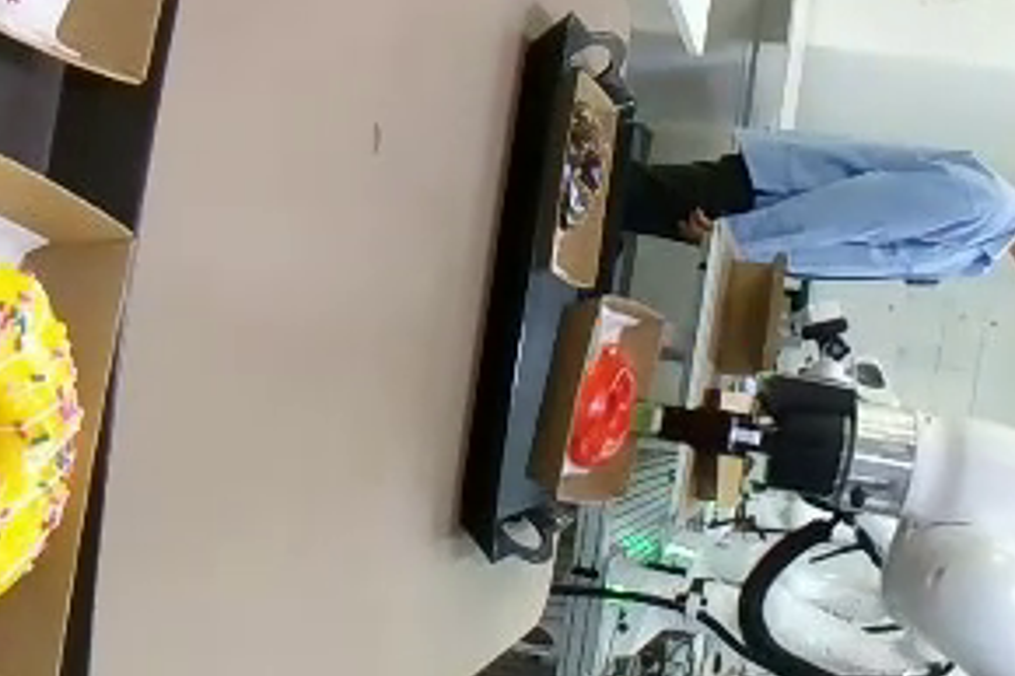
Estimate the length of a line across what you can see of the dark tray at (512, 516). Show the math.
Real size ≈ 39.6 cm
Edges: (513, 554), (592, 31)
Apparent size = √((592 − 513)² + (554 − 31)²) = 529 px
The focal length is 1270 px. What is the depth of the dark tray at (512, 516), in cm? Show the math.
Distance = focal length × real size ÷ apparent size = 1270 × 39.6 ÷ 529 = 95.1 cm
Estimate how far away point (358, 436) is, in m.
0.687
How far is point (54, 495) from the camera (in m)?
0.340
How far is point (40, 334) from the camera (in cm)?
31.6
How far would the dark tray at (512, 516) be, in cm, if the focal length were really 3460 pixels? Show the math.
Distance = focal length × real size ÷ apparent size = 3460 × 39.6 ÷ 529 = 259.0 cm
